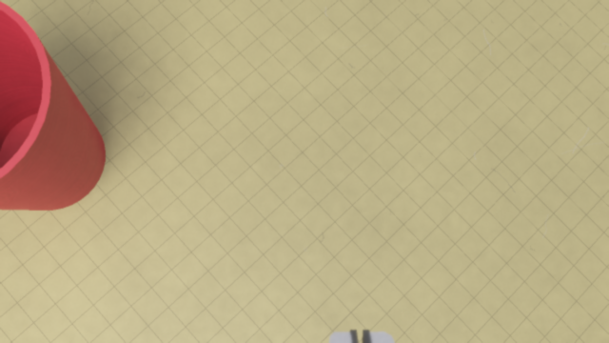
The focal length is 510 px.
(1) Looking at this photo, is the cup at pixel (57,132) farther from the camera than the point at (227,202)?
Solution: no
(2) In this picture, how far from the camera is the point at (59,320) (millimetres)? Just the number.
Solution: 286
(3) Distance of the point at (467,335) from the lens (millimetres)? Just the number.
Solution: 298
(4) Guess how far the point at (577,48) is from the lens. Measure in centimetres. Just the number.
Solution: 34.0
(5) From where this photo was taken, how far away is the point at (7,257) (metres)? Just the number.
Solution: 0.291
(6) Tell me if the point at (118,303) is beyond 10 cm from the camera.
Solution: yes
